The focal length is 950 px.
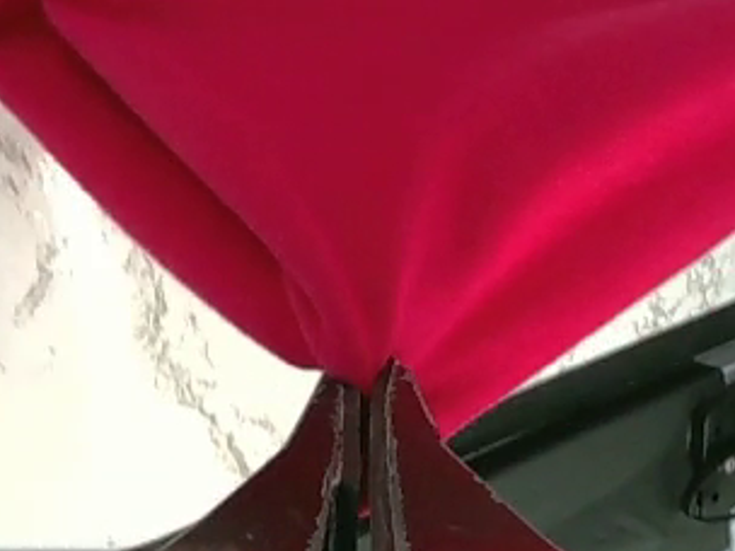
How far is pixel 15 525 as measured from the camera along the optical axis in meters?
0.30

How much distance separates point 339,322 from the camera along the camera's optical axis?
5.51 inches

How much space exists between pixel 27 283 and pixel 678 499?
35.8cm

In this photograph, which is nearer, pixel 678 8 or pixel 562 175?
pixel 562 175

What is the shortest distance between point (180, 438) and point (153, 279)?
0.191ft

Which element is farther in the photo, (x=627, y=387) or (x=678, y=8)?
(x=627, y=387)

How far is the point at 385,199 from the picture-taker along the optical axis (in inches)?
5.90

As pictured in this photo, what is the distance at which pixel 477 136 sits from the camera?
0.16 m

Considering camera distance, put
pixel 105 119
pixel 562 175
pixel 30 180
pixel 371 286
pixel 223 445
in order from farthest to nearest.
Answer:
pixel 223 445 > pixel 30 180 > pixel 105 119 > pixel 562 175 > pixel 371 286

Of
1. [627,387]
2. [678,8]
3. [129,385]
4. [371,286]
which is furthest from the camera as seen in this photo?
[627,387]

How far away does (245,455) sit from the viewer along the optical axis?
343 millimetres

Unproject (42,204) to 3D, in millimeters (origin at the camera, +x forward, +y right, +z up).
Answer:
(282, -97, 21)

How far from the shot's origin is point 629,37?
185 mm

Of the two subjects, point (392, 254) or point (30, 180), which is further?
point (30, 180)

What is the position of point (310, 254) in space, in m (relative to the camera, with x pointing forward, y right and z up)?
(0.144, -0.009, 0.003)

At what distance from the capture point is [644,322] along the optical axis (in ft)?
1.48

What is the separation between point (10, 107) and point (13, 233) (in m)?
0.05

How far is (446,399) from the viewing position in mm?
156

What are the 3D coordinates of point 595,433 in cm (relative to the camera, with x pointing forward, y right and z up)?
(44.6, 10.8, -7.5)

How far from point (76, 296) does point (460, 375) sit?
0.570ft

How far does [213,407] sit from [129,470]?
0.04m

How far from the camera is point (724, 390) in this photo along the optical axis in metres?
0.49

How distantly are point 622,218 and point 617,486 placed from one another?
1.042ft
